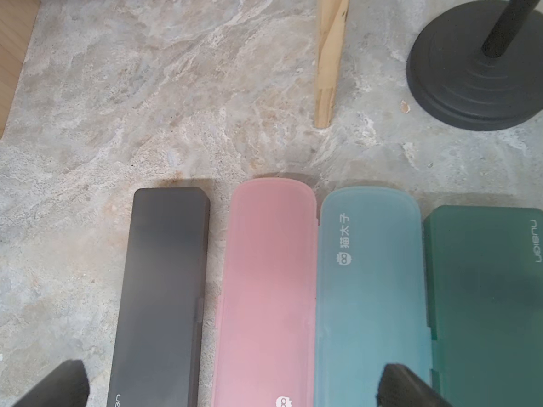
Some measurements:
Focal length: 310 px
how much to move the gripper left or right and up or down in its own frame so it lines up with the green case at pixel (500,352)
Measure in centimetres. 17.4 centimetres right and 8.5 centimetres down
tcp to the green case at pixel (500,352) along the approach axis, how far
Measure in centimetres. 7.7 centimetres
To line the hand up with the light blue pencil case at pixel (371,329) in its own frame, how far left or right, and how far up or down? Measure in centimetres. 10.0 centimetres right and 9.2 centimetres down
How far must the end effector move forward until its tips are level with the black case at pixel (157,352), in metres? 0.111 metres
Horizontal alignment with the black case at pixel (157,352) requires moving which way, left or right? left
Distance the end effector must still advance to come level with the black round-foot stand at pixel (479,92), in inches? 7.8 inches
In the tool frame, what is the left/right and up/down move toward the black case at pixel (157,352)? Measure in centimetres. 6.2 centimetres left and 12.9 centimetres down
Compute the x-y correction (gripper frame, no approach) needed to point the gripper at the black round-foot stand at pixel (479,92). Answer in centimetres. 19.8 centimetres right and 4.9 centimetres up
